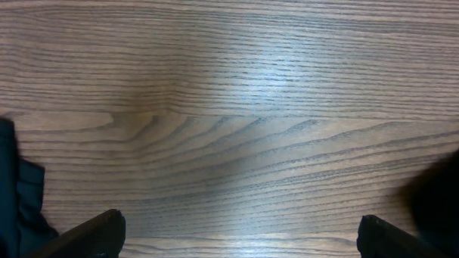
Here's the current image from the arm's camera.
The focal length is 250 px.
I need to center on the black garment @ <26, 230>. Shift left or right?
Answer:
The black garment @ <26, 230>? left.
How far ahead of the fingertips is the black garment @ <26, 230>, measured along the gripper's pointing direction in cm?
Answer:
Around 8.6 cm forward.
